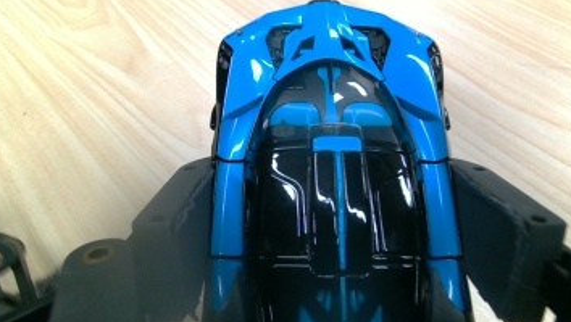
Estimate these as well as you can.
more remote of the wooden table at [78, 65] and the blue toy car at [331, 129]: the wooden table
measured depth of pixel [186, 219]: 68 mm
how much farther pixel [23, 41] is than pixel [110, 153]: 52 mm
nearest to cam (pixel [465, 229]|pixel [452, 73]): pixel [465, 229]
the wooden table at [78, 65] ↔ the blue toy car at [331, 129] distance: 229 mm
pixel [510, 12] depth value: 204 mm
